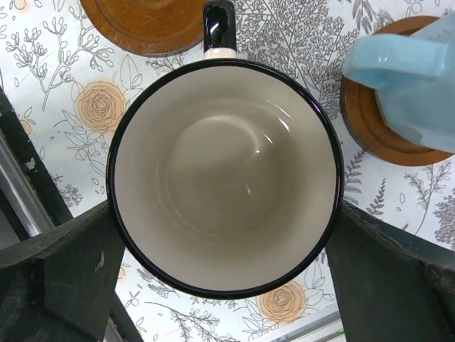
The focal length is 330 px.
the coaster at (142, 6) depth: 24cm.
the white mug at (226, 160) span across: 9cm.
the white mug at (226, 160) depth estimate: 14cm.
